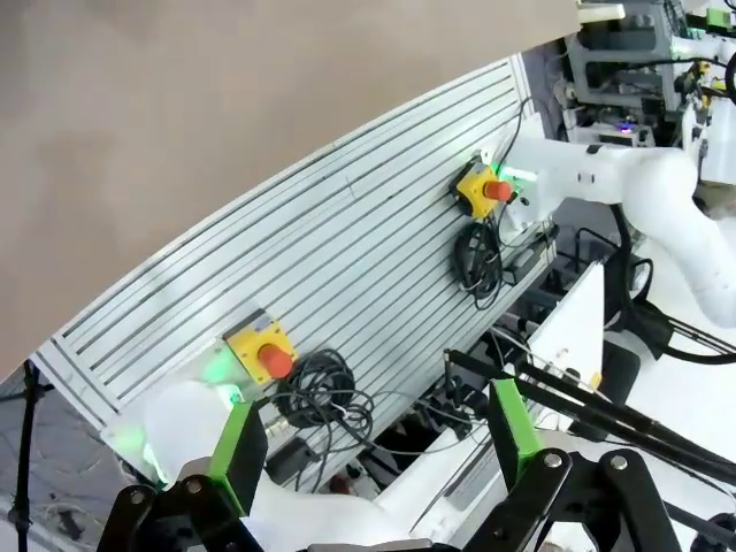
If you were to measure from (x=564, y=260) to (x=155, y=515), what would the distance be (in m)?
2.913

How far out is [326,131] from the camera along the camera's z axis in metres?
0.440

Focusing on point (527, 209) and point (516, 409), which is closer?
point (516, 409)

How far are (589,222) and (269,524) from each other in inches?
123.59

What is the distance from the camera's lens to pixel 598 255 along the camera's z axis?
113.59 inches

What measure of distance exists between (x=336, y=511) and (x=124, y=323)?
0.361 metres

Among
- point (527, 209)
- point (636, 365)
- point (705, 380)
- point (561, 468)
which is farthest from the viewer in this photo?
point (705, 380)

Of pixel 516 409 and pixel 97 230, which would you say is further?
pixel 97 230

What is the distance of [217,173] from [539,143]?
0.663m

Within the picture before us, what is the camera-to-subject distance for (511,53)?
0.584 m

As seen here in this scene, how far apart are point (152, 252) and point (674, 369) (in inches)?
109.44

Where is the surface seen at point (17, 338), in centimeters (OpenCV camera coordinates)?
(-33.7, 5.3, 29.3)

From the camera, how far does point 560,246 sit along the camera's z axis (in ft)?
8.746

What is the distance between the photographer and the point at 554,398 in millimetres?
556

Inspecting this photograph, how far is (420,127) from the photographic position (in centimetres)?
69.0

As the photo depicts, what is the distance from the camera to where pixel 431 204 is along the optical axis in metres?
0.760

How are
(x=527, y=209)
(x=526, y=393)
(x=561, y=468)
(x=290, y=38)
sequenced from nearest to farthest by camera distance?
(x=561, y=468), (x=290, y=38), (x=526, y=393), (x=527, y=209)

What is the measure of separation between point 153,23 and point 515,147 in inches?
28.32

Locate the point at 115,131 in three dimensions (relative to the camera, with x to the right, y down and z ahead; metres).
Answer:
(-0.229, -0.136, 0.308)

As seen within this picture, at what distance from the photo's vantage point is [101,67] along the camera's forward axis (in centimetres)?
27.8

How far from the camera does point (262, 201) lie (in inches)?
22.18

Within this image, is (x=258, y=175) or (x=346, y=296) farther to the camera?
(x=346, y=296)

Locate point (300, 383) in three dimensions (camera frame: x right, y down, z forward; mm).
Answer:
(-116, 164, 666)
